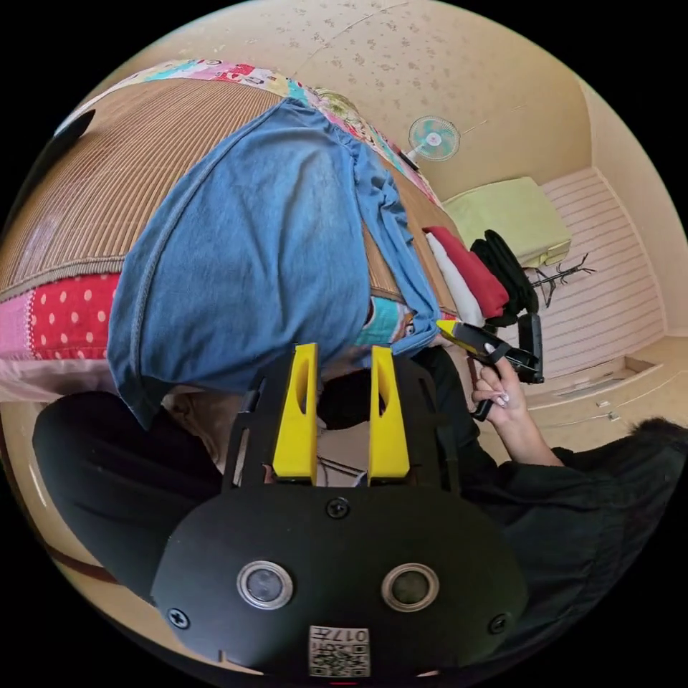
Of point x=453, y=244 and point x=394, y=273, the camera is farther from point x=453, y=244.
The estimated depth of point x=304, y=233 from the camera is 20.9 centimeters.
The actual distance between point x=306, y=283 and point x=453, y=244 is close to 63.2 centimeters.
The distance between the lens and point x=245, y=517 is 4.1 centimeters.
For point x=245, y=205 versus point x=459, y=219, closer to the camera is point x=245, y=205.
